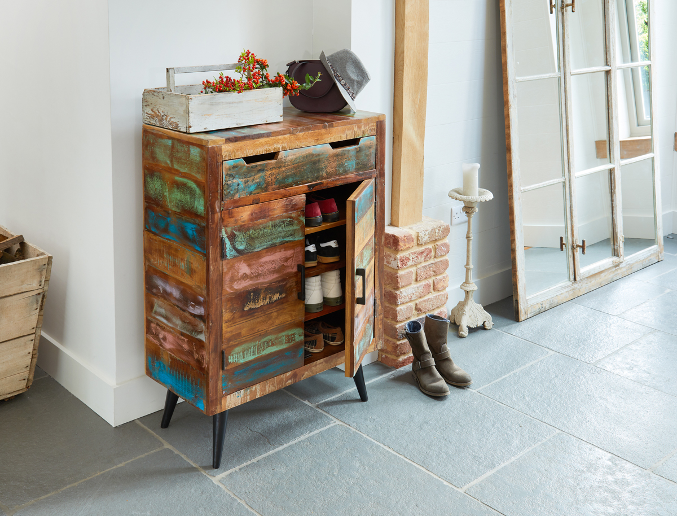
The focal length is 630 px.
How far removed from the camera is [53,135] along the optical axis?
7.34 feet

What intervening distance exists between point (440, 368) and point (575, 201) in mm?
1346

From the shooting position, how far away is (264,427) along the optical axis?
2.18 meters

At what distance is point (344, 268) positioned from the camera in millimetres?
2232

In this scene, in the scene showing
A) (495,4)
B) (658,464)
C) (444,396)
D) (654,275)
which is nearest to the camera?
(658,464)

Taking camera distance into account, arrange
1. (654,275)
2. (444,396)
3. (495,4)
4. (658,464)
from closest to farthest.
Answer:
(658,464) → (444,396) → (495,4) → (654,275)

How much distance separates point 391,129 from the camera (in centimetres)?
252

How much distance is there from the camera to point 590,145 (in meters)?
3.42

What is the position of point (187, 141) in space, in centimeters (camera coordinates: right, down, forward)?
(-42, -32, 174)

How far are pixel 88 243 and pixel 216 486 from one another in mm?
932

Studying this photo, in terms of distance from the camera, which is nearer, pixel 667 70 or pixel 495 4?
pixel 495 4

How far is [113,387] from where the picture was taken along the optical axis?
2141mm

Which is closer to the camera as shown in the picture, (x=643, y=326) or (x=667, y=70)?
(x=643, y=326)

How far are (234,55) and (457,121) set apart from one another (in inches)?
45.7

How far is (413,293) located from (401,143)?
2.02ft

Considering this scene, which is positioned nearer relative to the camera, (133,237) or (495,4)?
(133,237)

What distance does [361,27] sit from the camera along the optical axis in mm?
2318

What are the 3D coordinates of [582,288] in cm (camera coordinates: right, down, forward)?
(130, 16, 335)

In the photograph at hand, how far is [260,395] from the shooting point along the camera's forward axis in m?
2.02

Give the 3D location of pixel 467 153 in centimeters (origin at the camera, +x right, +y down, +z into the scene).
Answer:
(62, -50, 299)

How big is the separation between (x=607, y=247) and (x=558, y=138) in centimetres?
79

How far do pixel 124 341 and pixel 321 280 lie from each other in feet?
2.32

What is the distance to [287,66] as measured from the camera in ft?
7.70
